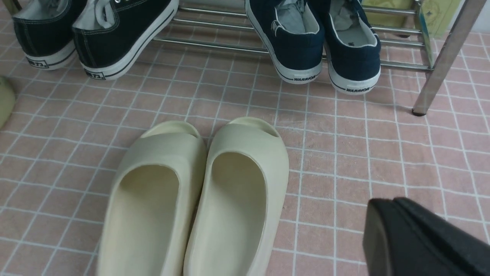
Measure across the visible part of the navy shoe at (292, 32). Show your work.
Physical span ≈ 8.2 cm
Endpoints: (266, 47), (318, 18)
Span in the image = √((318 − 266)² + (47 − 18)²) = 60 px
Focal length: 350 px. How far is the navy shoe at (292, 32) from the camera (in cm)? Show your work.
Distance from the camera = focal length × physical span ÷ span in the image = 350 × 8.2 ÷ 60 = 47.8 cm
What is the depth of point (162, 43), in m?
0.688
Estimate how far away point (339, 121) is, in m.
0.560
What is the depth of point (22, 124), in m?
0.565
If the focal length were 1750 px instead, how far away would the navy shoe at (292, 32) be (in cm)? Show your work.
Distance from the camera = focal length × physical span ÷ span in the image = 1750 × 8.2 ÷ 60 = 239.2 cm
